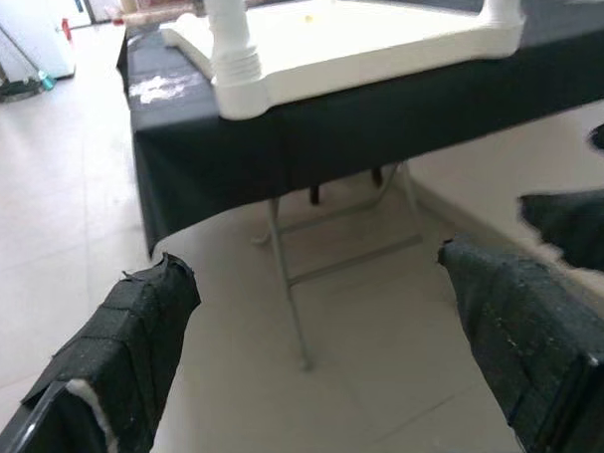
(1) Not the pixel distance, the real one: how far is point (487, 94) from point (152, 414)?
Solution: The distance separating point (487, 94) and point (152, 414) is roughly 0.531 meters.
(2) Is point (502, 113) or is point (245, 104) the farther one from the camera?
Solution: When point (502, 113) and point (245, 104) are compared by camera distance, the farther is point (502, 113).
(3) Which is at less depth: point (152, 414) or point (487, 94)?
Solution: Weighing point (152, 414) against point (487, 94) for camera distance, the nearer is point (152, 414).
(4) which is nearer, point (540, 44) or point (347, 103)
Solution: Between point (540, 44) and point (347, 103), the one closer to the camera is point (347, 103).
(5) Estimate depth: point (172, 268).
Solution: Point (172, 268) has a depth from the camera of 0.098 meters.
